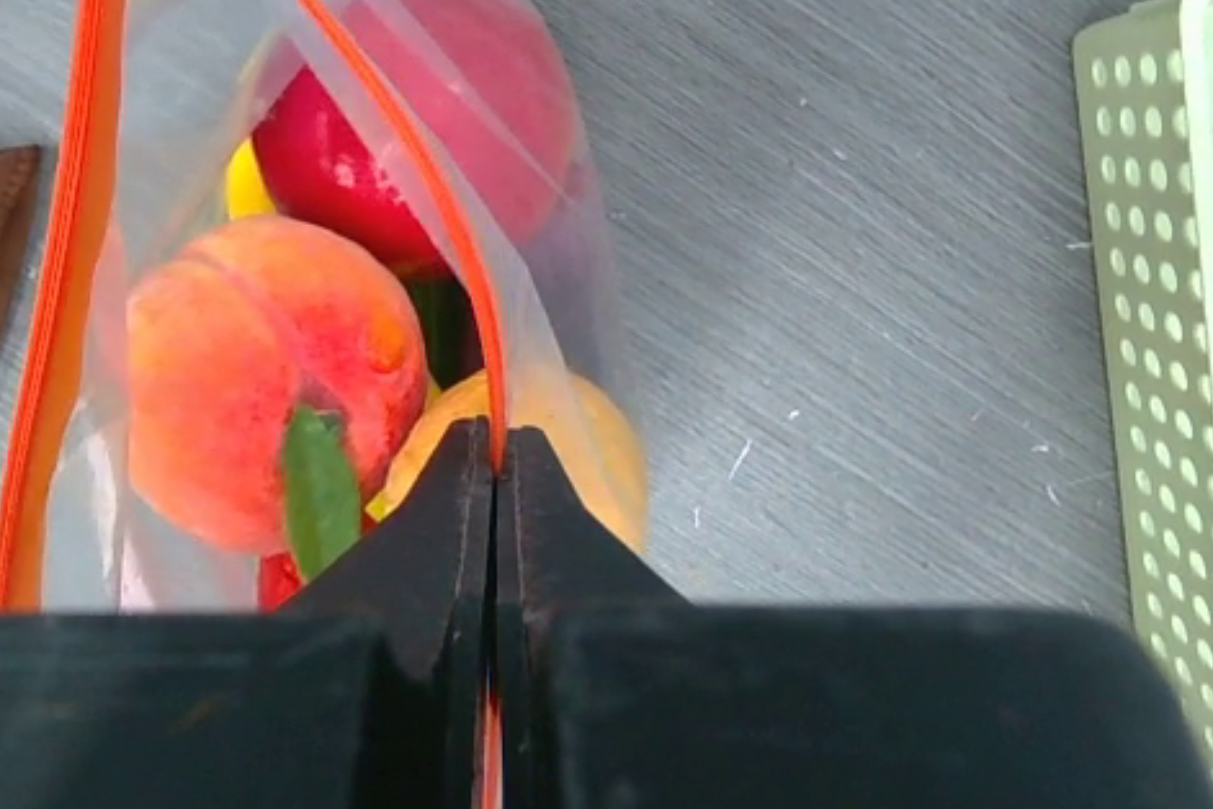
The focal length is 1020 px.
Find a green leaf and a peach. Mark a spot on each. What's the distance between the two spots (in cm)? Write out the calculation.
Green leaf: at (320, 480), depth ≈ 20.0 cm
Peach: at (274, 318), depth ≈ 21.1 cm
Difference in the image plane ≈ 3.4 cm
Depth difference = 21.1 - 20.0 = 1.1 cm
Total distance = √(difference in the image plane² + depth difference²) = √(3.4² + 1.1²) = 3.6 cm
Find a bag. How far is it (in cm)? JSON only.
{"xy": [405, 248], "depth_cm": 24.2}
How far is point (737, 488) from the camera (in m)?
0.365
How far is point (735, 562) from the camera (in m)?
0.370
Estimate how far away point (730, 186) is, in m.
0.345
